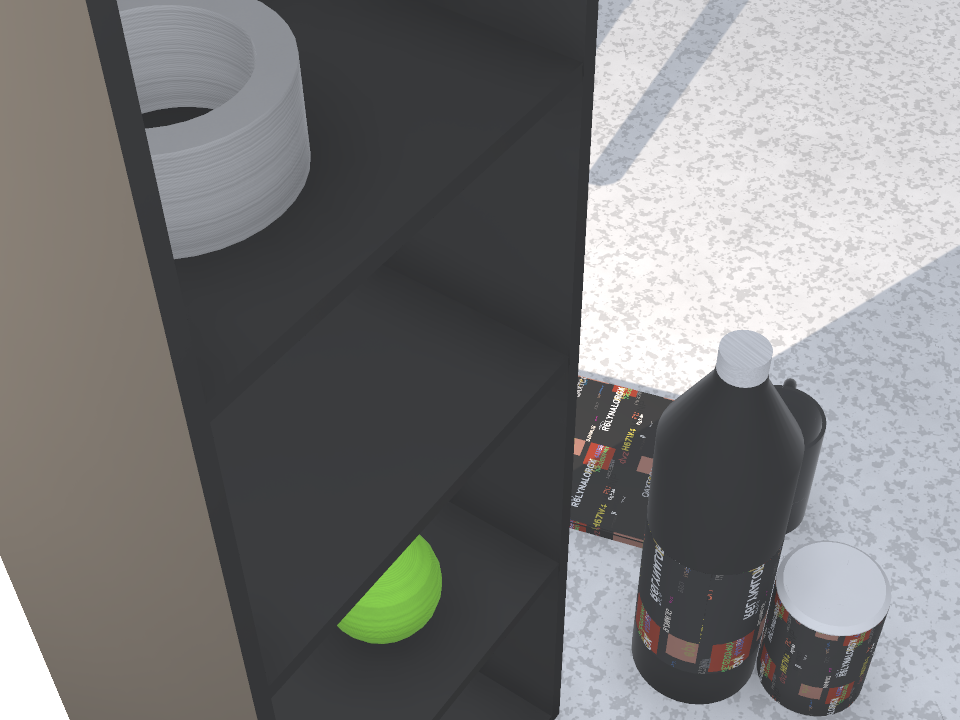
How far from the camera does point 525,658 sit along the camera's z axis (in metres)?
0.98

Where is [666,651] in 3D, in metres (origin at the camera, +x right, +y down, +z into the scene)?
(0.125, 0.195, 0.989)

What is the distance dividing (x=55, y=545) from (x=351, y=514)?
131 millimetres

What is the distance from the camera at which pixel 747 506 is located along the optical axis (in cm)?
85.9

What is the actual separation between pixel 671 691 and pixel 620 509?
159 millimetres

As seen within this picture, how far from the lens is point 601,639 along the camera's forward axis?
3.474ft

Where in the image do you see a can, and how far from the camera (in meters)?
(822,627), 0.937 meters

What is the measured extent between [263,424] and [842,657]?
0.45 m

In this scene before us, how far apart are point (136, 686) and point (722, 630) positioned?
16.21 inches

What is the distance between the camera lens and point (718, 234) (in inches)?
53.26

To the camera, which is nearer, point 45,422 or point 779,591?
point 45,422

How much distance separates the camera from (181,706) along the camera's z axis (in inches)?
26.47

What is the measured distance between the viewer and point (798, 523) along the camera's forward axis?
1.12 m

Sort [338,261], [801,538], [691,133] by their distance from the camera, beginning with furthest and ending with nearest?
[691,133]
[801,538]
[338,261]

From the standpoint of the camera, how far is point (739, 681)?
101.8 centimetres

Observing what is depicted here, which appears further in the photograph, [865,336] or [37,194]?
[865,336]

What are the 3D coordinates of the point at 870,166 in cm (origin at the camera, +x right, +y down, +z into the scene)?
(37.5, -18.6, 141.7)

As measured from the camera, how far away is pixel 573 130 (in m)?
0.64
